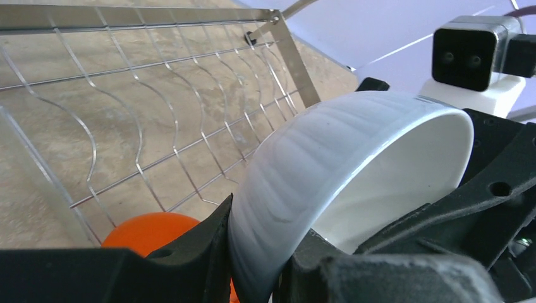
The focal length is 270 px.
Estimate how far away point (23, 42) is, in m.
0.218
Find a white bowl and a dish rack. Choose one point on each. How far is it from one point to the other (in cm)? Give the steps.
White bowl: pixel (365, 159), depth ≈ 7.4 cm
Dish rack: pixel (146, 96), depth ≈ 29.0 cm
Gap across the image ≈ 17.2 cm
Depth gap = 29.0 − 7.4 = 21.6 cm
Distance = √(gap across the image² + depth gap²) = √(17.2² + 21.6²) = 27.6 cm
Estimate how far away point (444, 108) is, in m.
0.092
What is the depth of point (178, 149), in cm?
30.6
